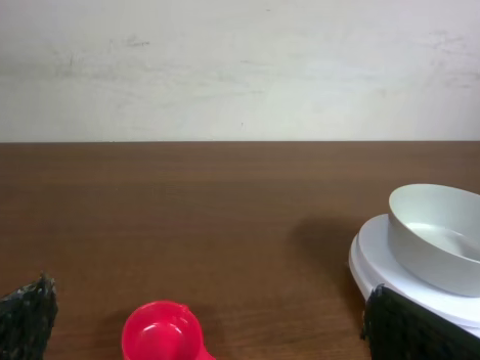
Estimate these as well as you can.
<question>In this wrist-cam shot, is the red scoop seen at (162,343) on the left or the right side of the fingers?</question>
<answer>left</answer>
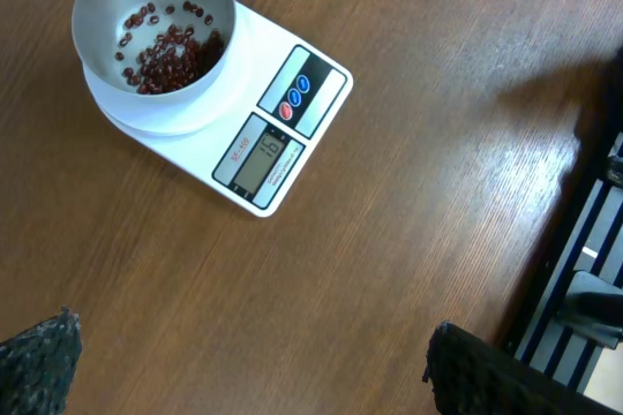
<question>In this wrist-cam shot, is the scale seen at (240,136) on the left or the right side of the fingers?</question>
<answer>left</answer>
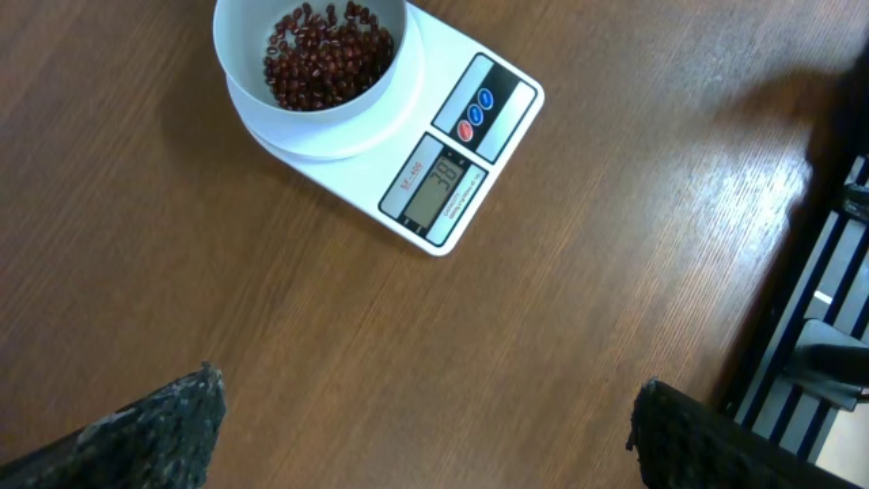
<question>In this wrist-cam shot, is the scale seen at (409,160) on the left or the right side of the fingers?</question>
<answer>left</answer>
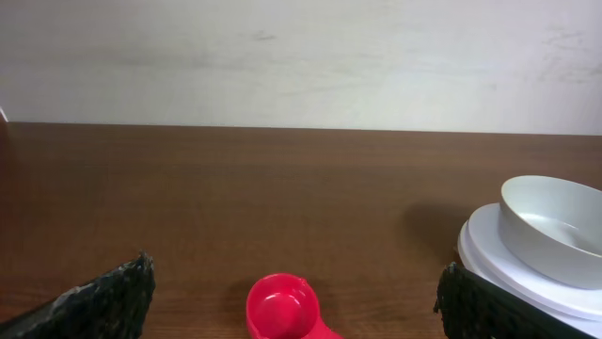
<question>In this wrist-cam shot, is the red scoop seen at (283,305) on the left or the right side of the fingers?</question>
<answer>left</answer>
